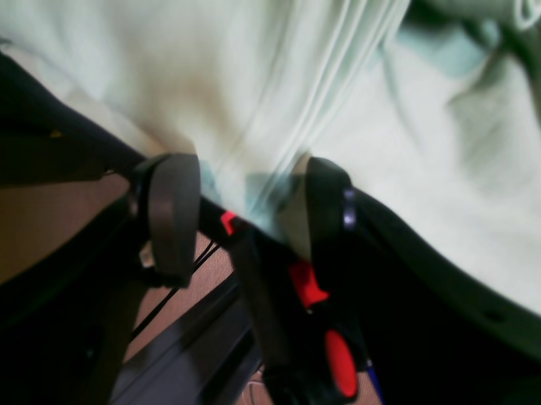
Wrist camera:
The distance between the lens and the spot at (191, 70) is 11.3 cm.
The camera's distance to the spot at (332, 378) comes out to 11.0 cm.
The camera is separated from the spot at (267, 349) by 11.0 cm.
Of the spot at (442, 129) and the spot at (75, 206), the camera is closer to the spot at (442, 129).
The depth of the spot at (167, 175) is 8.4 cm.
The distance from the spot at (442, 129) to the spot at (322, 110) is 3.9 cm.
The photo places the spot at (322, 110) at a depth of 10.5 cm.
